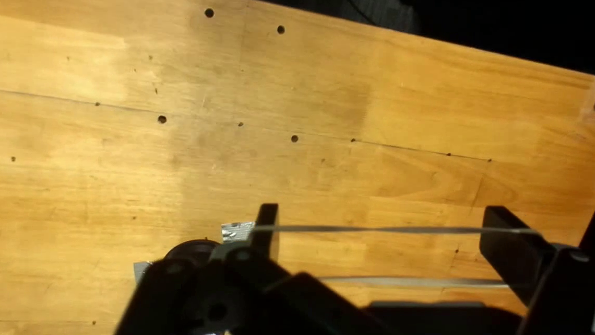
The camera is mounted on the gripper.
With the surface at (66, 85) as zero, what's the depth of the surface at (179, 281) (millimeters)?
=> approx. -314 millimeters
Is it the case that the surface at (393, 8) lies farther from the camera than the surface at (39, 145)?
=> yes
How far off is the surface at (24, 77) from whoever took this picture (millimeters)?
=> approx. 408 millimeters
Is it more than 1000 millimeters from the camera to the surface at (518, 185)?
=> no
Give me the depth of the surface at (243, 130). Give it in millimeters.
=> approx. 463 millimeters
